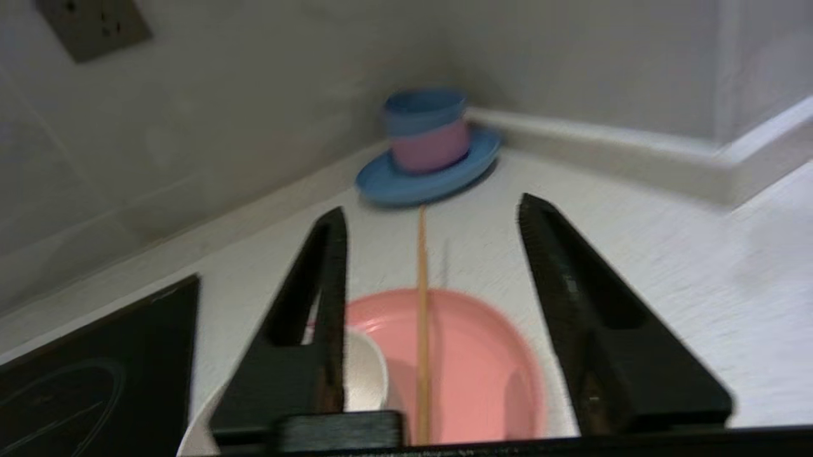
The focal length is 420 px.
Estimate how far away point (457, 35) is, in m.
0.555
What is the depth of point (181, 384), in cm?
33.6
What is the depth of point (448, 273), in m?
0.351
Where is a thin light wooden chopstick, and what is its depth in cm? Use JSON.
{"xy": [424, 408], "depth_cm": 23.2}
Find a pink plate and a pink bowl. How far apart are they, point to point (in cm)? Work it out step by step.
Pink plate: at (486, 402), depth ≈ 21.8 cm
Pink bowl: at (427, 151), depth ≈ 48.5 cm
Gap in the image plane ≈ 18.6 cm
Depth gap = 48.5 - 21.8 = 26.7 cm
Total distance = √(gap in the image plane² + depth gap²) = √(18.6² + 26.7²) = 32.5 cm
